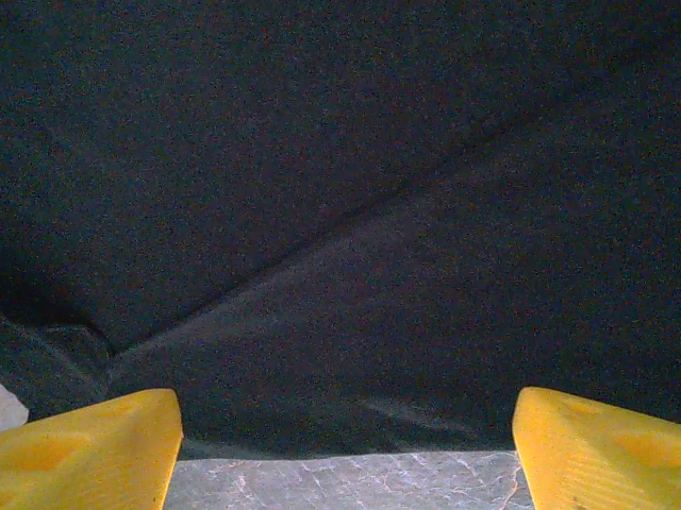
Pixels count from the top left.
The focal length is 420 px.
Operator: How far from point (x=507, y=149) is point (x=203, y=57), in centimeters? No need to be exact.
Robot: Approximately 14 centimeters.
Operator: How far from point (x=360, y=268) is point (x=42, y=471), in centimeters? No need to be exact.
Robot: Approximately 14 centimeters.
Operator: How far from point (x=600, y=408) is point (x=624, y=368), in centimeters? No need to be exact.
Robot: Approximately 10 centimeters.
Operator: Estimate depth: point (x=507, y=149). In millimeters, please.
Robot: Approximately 146 millimeters.
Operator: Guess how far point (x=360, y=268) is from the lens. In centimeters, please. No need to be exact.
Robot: Approximately 19 centimeters.
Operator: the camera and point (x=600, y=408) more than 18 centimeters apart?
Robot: No.
